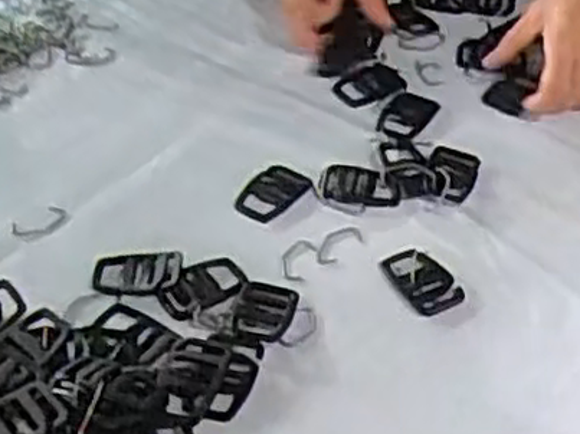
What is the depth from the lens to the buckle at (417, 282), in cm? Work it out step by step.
Edge pixels: (396, 253), (448, 310)
Physical span across the view ~ 4.8 cm
Apparent span = sqrt((448 - 396)**2 + (310 - 253)**2) = 77 px
Focal length ~ 980 px
Distance = focal length * physical span / apparent span = 980 * 4.8 / 77 = 61.1 cm
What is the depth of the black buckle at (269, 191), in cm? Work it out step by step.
Edge pixels: (244, 216), (297, 172)
Physical span across the view ~ 4.6 cm
Apparent span = sqrt((297 - 244)**2 + (216 - 172)**2) = 69 px
Distance = focal length * physical span / apparent span = 980 * 4.6 / 69 = 65.3 cm
